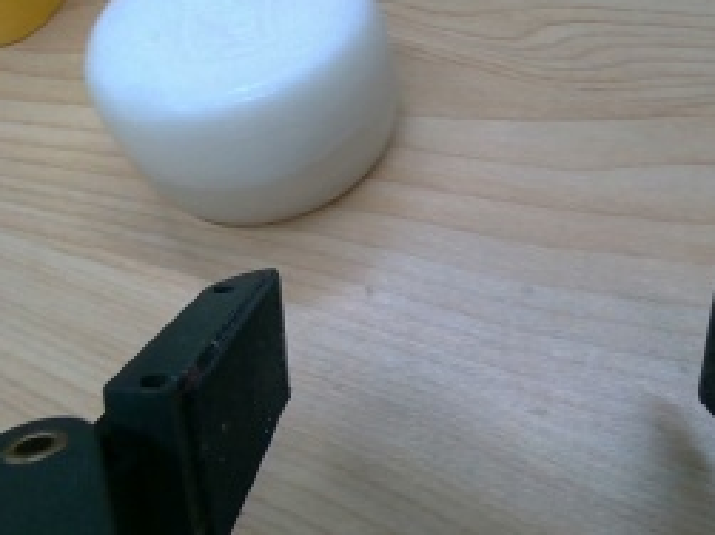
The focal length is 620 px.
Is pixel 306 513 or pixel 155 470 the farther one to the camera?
pixel 306 513

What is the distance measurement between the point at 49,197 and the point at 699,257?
156mm

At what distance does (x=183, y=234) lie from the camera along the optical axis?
15.2 cm

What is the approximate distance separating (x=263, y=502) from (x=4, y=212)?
0.349 ft

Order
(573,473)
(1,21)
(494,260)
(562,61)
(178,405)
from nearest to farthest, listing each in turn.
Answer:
(178,405)
(573,473)
(494,260)
(562,61)
(1,21)

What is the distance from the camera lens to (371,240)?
14.0 cm

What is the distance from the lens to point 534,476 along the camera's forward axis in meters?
0.104

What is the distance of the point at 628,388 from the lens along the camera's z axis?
10.9 cm

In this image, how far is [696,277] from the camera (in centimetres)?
11.8

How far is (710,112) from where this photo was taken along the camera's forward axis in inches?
5.56

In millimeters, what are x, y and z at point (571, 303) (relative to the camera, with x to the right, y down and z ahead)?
(44, 7, 121)

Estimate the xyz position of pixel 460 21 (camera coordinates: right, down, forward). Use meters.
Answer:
(0.030, -0.071, 0.178)

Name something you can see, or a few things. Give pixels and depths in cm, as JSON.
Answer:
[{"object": "white round lid-like puck", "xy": [240, 78], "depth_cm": 12.4}]

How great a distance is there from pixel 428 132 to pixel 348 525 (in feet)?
0.310

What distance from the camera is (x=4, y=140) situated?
0.606 feet

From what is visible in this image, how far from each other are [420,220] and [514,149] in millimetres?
30

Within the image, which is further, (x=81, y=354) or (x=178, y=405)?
(x=81, y=354)

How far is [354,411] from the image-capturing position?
119 millimetres
